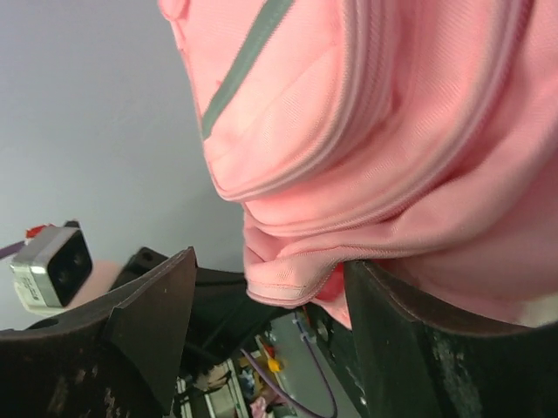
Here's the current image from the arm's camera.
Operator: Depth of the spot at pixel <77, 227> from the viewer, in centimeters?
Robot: About 23.4cm from the camera.
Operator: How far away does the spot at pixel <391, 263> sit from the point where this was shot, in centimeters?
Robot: The camera is 12.9cm from the spot at pixel <391, 263>.
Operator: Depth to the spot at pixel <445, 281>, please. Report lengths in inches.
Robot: It's 5.0in away.
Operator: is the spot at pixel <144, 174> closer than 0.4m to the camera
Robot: nope
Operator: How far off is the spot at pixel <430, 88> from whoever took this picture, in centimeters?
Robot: The spot at pixel <430, 88> sits about 9.3cm away.
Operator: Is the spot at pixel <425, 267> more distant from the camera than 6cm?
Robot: yep
